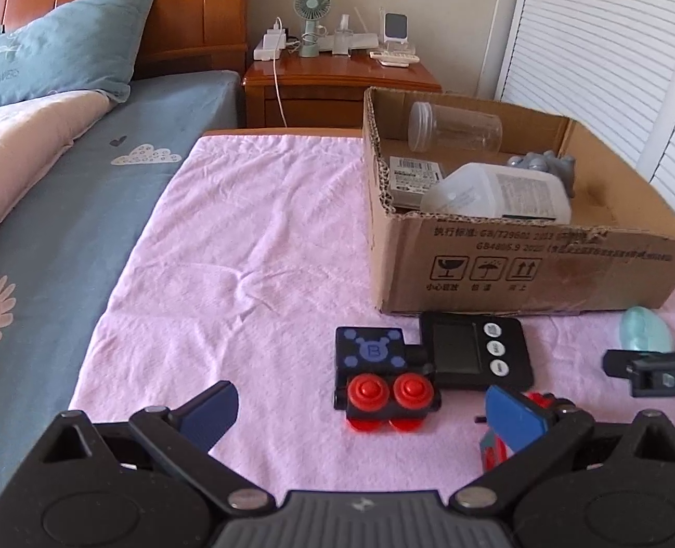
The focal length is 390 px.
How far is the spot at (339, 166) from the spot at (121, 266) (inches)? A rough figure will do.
Approximately 10 inches.
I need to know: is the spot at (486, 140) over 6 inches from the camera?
yes
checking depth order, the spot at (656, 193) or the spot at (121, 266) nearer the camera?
The closer one is the spot at (656, 193).
